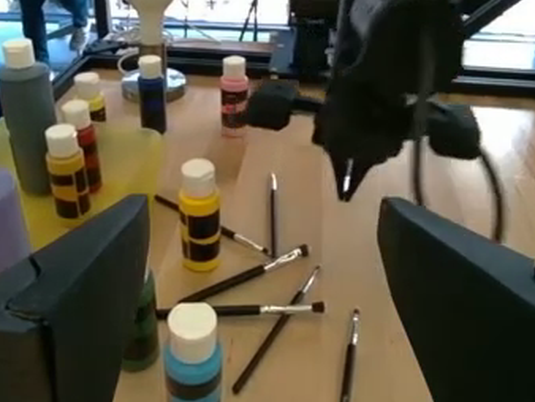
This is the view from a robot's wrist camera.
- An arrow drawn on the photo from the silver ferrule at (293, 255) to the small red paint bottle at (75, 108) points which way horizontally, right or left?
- Left
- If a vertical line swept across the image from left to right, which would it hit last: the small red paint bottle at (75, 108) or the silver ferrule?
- The silver ferrule
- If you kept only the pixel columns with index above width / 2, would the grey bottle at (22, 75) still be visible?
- No
